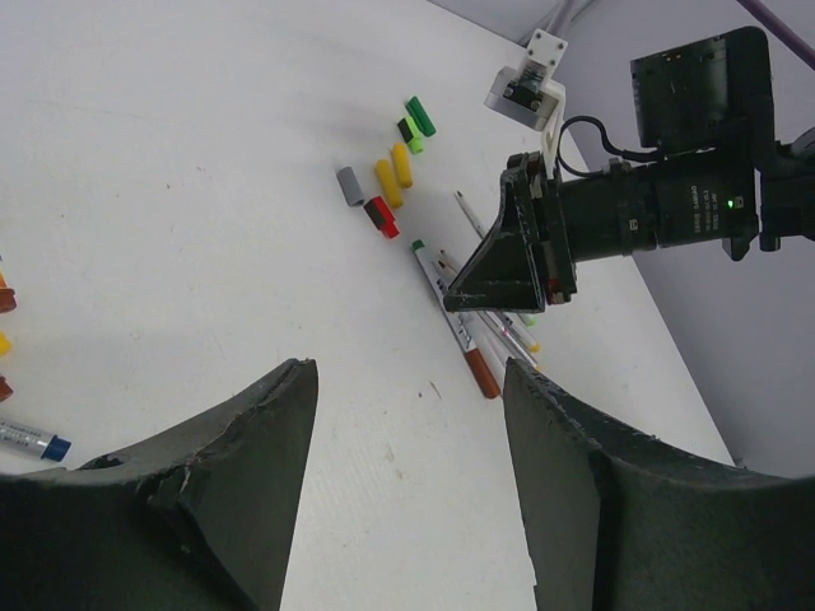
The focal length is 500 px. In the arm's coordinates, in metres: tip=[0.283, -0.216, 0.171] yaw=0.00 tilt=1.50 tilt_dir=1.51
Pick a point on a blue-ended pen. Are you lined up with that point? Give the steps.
Blue-ended pen: at (32, 439)
Where the gripper would land if lowered vertically: (218, 477)
Offset right in the image ≈ -0.080 m
Offset up in the image ≈ -0.002 m
Image right, in the arm's axes = (cos(yaw), sin(yaw)) = (cos(0.00), sin(0.00)) = (1.000, 0.000)
Image up, in the arm's axes = (-sin(yaw), cos(yaw)) = (0.000, 1.000)
Move = offset right × image right + offset up × image up = -0.080 × (1.000, 0.000) + (-0.002) × (0.000, 1.000) = (-0.080, -0.002) m
Goal = tip + move = (0.283, -0.216) + (-0.080, -0.002) = (0.203, -0.218) m
Length of the move = √((-0.080)² + (-0.002)²) = 0.080 m
Lined up (within 0.02 m)? 0.080 ≥ 0.02, so no
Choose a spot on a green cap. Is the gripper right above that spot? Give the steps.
Green cap: at (419, 117)
Where the gripper would land if lowered vertically: (218, 477)
Offset right in the image ≈ 0.108 m
Offset up in the image ≈ 0.365 m
Image right, in the arm's axes = (cos(yaw), sin(yaw)) = (cos(0.00), sin(0.00)) = (1.000, 0.000)
Image up, in the arm's axes = (-sin(yaw), cos(yaw)) = (0.000, 1.000)
Move = offset right × image right + offset up × image up = 0.108 × (1.000, 0.000) + 0.365 × (0.000, 1.000) = (0.108, 0.365) m
Goal = tip + move = (0.283, -0.216) + (0.108, 0.365) = (0.391, 0.149) m
Length of the move = √(0.108² + 0.365²) = 0.381 m
Lined up (within 0.02 m)? 0.381 ≥ 0.02, so no
